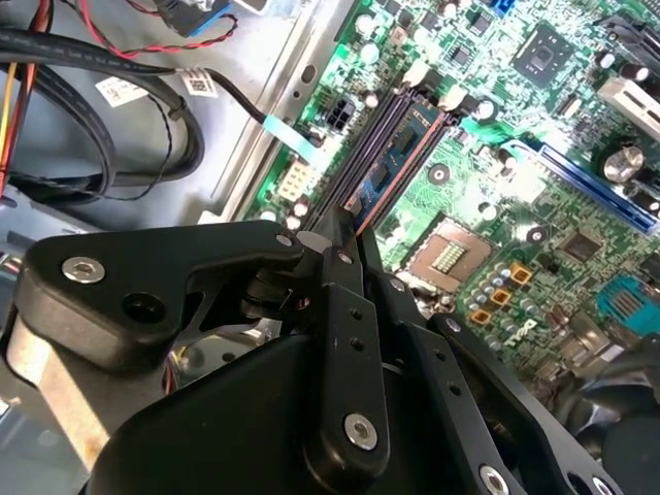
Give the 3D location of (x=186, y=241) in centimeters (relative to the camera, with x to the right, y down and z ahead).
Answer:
(-3.1, -0.1, 8.9)

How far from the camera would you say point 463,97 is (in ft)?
0.61

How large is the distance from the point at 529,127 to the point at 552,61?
3.2 cm

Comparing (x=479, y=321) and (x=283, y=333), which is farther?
(x=479, y=321)

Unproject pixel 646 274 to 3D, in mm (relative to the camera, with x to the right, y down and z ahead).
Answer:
(198, 17, 251)

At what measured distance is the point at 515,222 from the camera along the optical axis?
0.24 m

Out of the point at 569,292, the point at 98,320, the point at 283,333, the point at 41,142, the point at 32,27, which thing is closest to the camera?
the point at 98,320

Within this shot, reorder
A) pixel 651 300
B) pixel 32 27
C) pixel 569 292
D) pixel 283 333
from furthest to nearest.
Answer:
pixel 569 292
pixel 651 300
pixel 32 27
pixel 283 333

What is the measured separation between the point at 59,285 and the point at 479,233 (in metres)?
0.22

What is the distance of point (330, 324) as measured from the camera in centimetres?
8.4

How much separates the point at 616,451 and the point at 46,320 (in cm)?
25.6

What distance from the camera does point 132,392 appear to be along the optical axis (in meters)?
0.07

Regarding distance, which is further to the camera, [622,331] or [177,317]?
[622,331]

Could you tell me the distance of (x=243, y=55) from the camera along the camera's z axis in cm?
20.3

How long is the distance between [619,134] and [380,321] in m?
0.19

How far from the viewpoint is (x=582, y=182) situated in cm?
21.4

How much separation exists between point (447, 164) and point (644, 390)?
155mm

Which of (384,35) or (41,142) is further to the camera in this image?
(41,142)

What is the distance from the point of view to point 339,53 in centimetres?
19.0

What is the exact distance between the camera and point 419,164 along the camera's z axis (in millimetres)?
211

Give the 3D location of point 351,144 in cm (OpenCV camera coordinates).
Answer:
(1.1, -5.2, 20.8)

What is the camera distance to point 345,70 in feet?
0.64

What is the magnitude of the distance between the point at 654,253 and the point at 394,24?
8.29 inches
